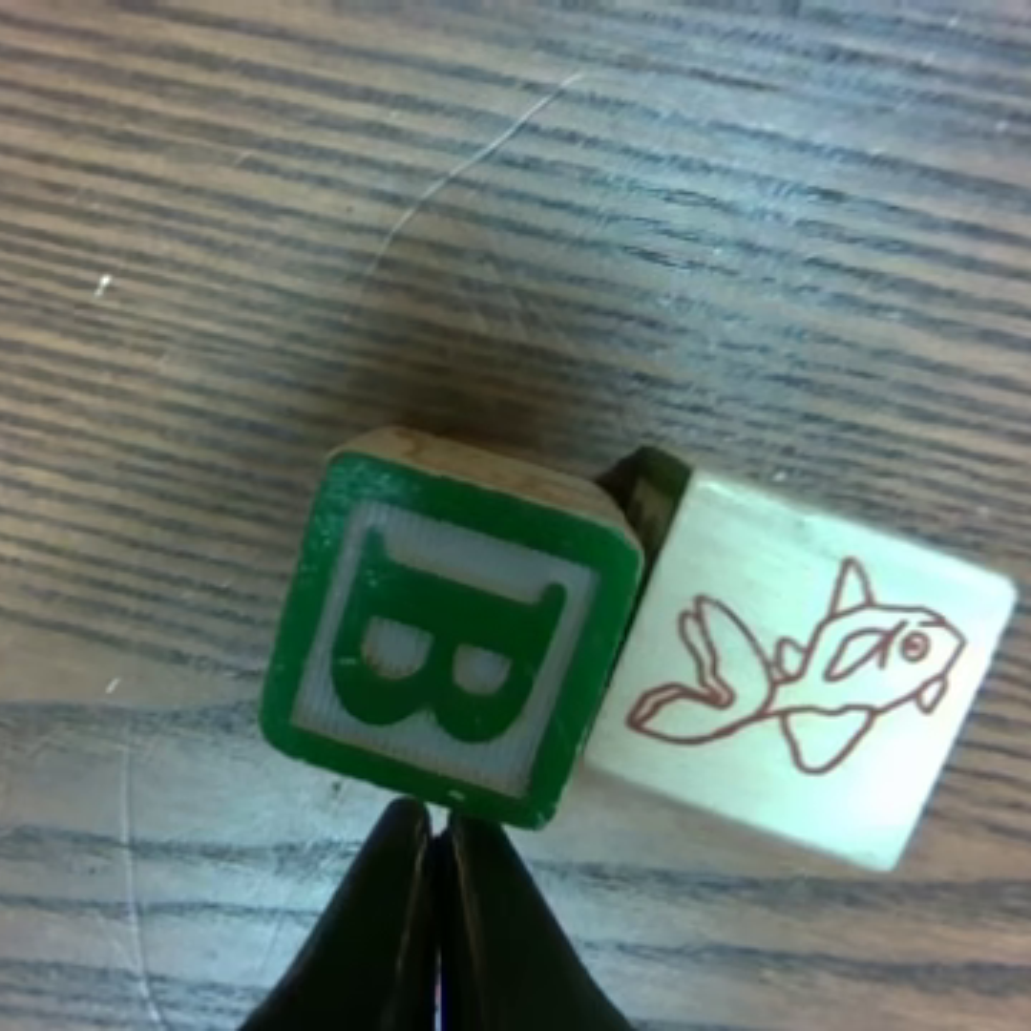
<question>Any idea how wide the cream wooden cube @ column 814, row 640 is, in cm? Just the number.</question>
<answer>3.0</answer>
<question>depth of the cream wooden cube @ column 814, row 640
Answer in cm. Just the number.</question>
<answer>8.1</answer>
